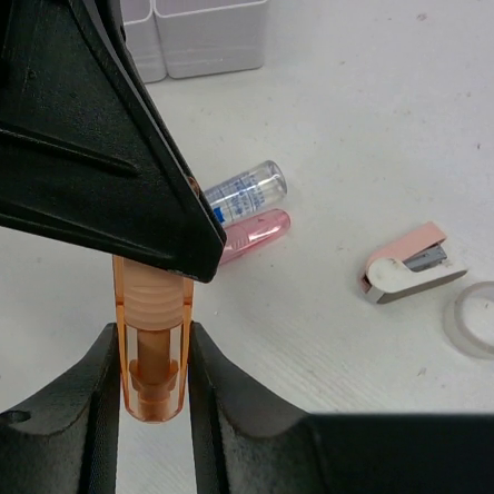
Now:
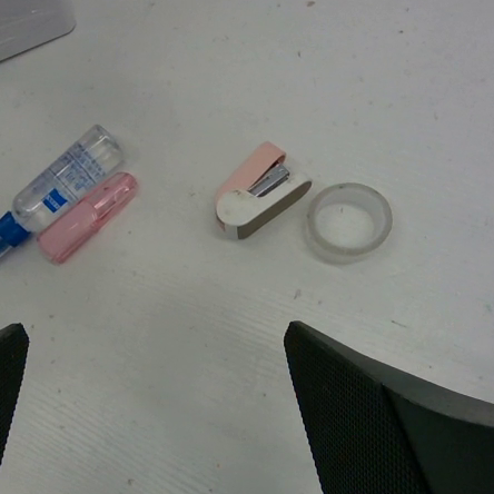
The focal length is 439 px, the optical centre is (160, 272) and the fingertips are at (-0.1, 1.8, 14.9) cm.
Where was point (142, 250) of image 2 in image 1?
[280, 286]
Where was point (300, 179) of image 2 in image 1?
[458, 267]
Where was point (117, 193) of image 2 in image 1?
[272, 227]
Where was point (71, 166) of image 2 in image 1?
[240, 192]
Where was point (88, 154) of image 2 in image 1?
[258, 185]
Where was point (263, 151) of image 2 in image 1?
[425, 230]
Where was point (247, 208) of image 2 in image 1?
[399, 278]
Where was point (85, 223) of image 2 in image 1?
[235, 245]
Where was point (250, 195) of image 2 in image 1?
[405, 267]
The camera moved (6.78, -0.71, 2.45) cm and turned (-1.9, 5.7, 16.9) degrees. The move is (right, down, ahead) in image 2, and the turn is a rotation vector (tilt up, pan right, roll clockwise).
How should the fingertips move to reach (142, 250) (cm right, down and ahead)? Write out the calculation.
Same point in image 1: (280, 286)
Lens distortion: small
Without the rotation = (280, 286) rotated by (1.9, -5.7, -16.9) degrees = (232, 243)
Shift in x = 232 - 142 = 90 px
Pixels from centre = 232 - 160 = 72 px
Depth = (focal length * move right - pixels from centre * move ahead) / shift = (439 * 6.78 - 72 * 2.45) / 90 = (2976.42 - 176.4) / 90 = 2800.02 / 90 = 31.1 cm
Right of the camera = (x - centre x) * depth / focal length = (142 - 160) * 31.1 / 439 = -1.3 cm
Down from the camera = (y - centre y) * depth / focal length = (250 - 272) * 31.1 / 439 = -1.6 cm
From the fingertips = (right, down, depth) - fingertips = (-1.3, -1.6, 31.1) - (-0.1, 1.8, 14.9) = (-1.2, -3.4, 16.2) cm
Between the fingers? no
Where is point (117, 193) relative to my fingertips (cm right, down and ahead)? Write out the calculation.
Same point in image 1: (272, 227)
Lens distortion: small
Without the rotation = (272, 227) rotated by (1.9, -5.7, -16.9) degrees = (208, 189)
Shift in x = 208 - 117 = 91 px
Pixels from centre = 208 - 160 = 48 px
Depth = (focal length * move right - pixels from centre * move ahead) / shift = (439 * 6.78 - 48 * 2.45) / 91 = (2976.42 - 117.6) / 91 = 2858.82 / 91 = 31.4 cm
Right of the camera = (x - centre x) * depth / focal length = (117 - 160) * 31.4 / 439 = -3.1 cm
Down from the camera = (y - centre y) * depth / focal length = (193 - 272) * 31.4 / 439 = -5.7 cm
From the fingertips = (right, down, depth) - fingertips = (-3.1, -5.7, 31.4) - (-0.1, 1.8, 14.9) = (-3.0, -7.5, 16.5) cm
Between the fingers? no
